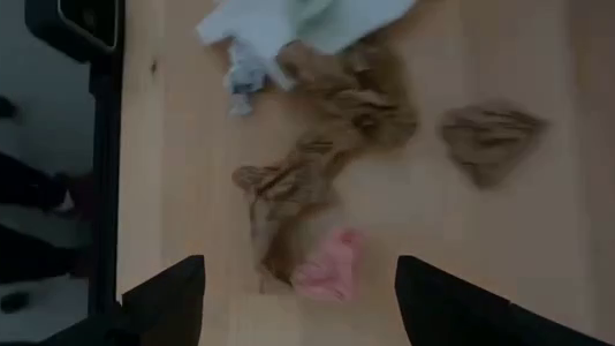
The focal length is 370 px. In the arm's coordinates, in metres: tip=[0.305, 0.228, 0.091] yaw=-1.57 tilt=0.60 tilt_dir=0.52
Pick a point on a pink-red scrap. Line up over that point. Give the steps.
Pink-red scrap: pixel (332, 268)
Going straight down, the gripper lands at: (336, 271)
Error right in the image: about -0.002 m
Error up in the image: about 0.002 m
Image right, in the arm's axes = (cos(yaw), sin(yaw)) = (cos(-1.57), sin(-1.57)) = (0.001, -1.000)
Image up, in the arm's axes = (-sin(yaw), cos(yaw)) = (1.000, 0.001)
Move = error right * image right + error up * image up = -0.002 * (0.001, -1.000) + 0.002 * (1.000, 0.001) = (0.002, 0.002) m
Goal = tip + move = (0.305, 0.228) + (0.002, 0.002) = (0.307, 0.230) m
Distance to move = sqrt(0.002^2 + 0.002^2) = 0.003 m
Lined up before the move (within 0.02 m)? 0.003 < 0.02, so yes
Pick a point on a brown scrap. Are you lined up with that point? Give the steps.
Brown scrap: pixel (287, 197)
Going straight down, the gripper lands at: (336, 271)
Error right in the image: about -0.026 m
Error up in the image: about 0.039 m
Image right, in the arm's axes = (cos(yaw), sin(yaw)) = (cos(-1.57), sin(-1.57)) = (0.001, -1.000)
Image up, in the arm's axes = (-sin(yaw), cos(yaw)) = (1.000, 0.001)
Move = error right * image right + error up * image up = -0.026 * (0.001, -1.000) + 0.039 * (1.000, 0.001) = (0.039, 0.026) m
Goal = tip + move = (0.305, 0.228) + (0.039, 0.026) = (0.344, 0.254) m
Distance to move = sqrt(0.039^2 + 0.026^2) = 0.047 m
Lined up (within 0.02 m)? 0.047 >= 0.02, so no
